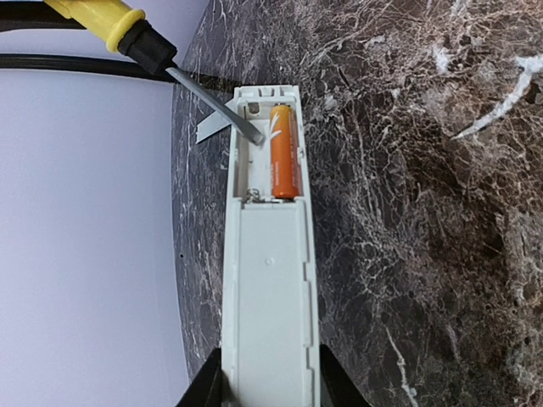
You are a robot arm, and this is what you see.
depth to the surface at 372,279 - 5.6 inches
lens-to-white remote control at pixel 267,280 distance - 3.4 inches
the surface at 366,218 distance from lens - 5.8 inches
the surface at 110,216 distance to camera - 21.2 inches
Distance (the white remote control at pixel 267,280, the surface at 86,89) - 29.5 inches
